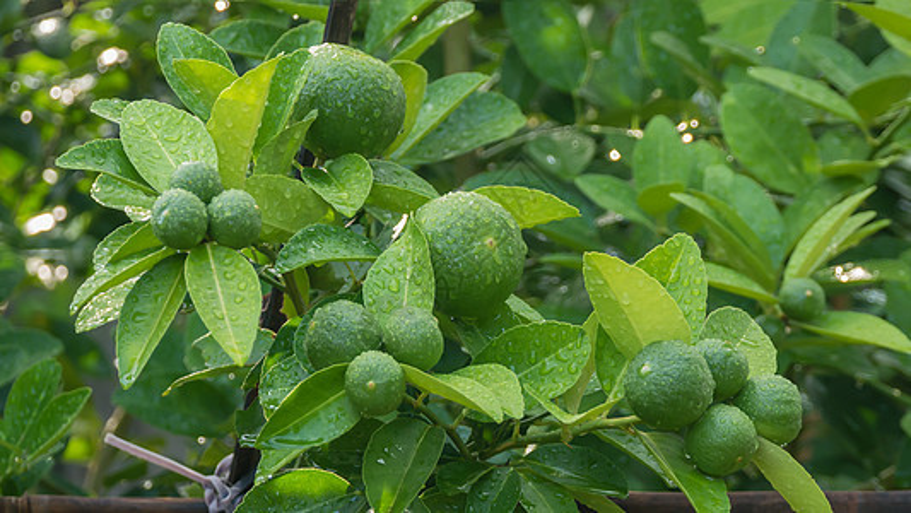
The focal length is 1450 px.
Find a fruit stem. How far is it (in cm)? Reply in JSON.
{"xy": [559, 435], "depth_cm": 56.9}
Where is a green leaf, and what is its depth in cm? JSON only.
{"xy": [147, 317], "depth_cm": 52.7}
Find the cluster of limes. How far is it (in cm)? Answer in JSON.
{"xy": [711, 400], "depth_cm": 53.4}
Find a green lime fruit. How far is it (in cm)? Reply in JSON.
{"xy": [472, 252], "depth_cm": 54.8}
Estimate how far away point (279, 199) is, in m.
0.56
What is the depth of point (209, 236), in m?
0.53
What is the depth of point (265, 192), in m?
0.55
